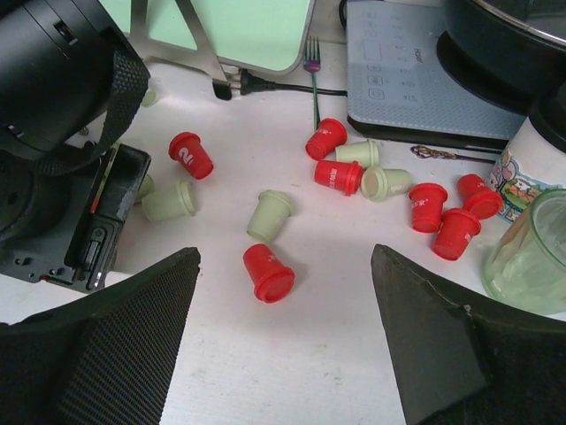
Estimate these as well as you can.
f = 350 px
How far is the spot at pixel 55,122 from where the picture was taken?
approximately 15.7 cm
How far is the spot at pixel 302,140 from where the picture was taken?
approximately 40.7 cm
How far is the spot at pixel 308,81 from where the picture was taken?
approximately 47.1 cm
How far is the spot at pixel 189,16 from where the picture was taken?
approximately 37.5 cm
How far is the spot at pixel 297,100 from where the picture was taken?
approximately 44.7 cm
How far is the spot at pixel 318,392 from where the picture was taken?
approximately 25.8 cm
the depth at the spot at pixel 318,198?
approximately 36.0 cm
